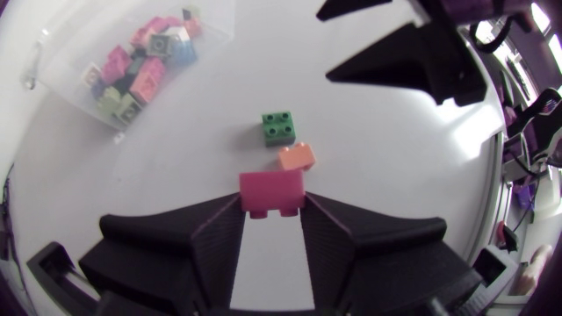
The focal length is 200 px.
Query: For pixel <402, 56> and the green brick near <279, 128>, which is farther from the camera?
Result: green brick near <279, 128>
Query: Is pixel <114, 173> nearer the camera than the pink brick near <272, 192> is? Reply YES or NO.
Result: NO
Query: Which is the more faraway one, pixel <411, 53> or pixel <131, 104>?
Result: pixel <131, 104>
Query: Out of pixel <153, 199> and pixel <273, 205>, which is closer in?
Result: pixel <273, 205>
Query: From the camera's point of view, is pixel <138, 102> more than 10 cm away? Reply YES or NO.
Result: YES
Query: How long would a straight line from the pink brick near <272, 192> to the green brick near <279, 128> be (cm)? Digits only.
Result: 11.9
